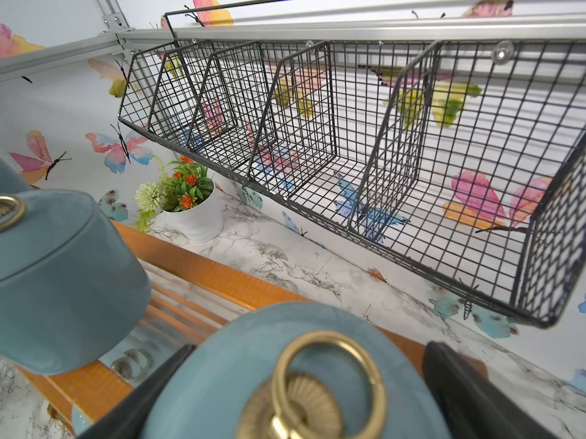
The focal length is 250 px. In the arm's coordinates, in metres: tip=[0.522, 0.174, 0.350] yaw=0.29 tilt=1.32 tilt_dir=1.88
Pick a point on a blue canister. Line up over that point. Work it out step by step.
Blue canister: pixel (51, 285)
Going straight down, the gripper lands at: (308, 359)
Gap right in the image ≈ -0.123 m
Gap up in the image ≈ 0.029 m
Image right, in the arm's axes = (cos(yaw), sin(yaw)) = (cos(0.29), sin(0.29)) = (0.958, 0.286)
Image up, in the arm's axes = (-sin(yaw), cos(yaw)) = (-0.286, 0.958)
Move = gap right × image right + gap up × image up = -0.123 × (0.958, 0.286) + 0.029 × (-0.286, 0.958) = (-0.126, -0.007) m
Goal = tip + move = (0.522, 0.174) + (-0.126, -0.007) = (0.396, 0.167) m
Length of the move = √((-0.126)² + (-0.007)²) = 0.126 m
Lined up to begin with (within 0.02 m)? 0.126 ≥ 0.02, so no
